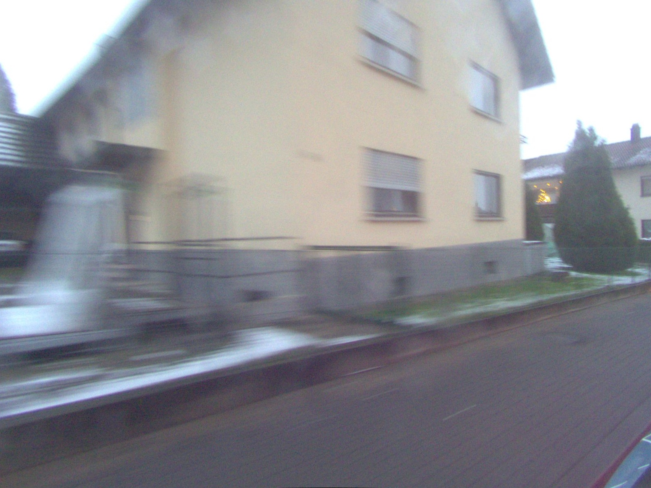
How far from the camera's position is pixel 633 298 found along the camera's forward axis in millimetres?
9662

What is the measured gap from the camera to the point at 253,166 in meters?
7.11

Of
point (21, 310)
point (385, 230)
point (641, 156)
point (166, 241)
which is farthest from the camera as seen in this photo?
point (641, 156)

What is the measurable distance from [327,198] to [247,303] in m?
2.54

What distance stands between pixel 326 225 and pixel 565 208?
42.5 ft

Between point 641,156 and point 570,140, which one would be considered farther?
point 641,156

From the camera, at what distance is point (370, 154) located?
24.9ft

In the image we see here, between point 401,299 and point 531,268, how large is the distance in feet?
26.4

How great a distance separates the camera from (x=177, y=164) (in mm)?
9180

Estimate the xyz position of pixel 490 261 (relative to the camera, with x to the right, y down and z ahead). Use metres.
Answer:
(4.84, 0.49, 11.77)

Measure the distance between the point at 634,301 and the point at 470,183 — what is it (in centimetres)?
447

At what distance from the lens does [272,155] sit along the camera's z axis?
6.70 meters

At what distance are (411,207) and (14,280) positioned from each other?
7.85 m

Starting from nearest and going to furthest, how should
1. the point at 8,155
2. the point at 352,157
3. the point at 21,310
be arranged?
the point at 21,310 < the point at 352,157 < the point at 8,155

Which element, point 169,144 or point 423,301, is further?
point 169,144

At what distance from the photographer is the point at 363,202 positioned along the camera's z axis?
7.42 meters

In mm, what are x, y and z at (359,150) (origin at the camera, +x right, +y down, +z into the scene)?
(633, -1650, 7347)

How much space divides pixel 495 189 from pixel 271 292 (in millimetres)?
8765

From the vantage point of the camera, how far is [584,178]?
15.4 metres

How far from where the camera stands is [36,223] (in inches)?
726

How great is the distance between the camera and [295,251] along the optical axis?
252 inches

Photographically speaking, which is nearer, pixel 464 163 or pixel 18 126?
pixel 464 163

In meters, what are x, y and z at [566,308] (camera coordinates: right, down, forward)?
(4.62, 1.19, 7.67)
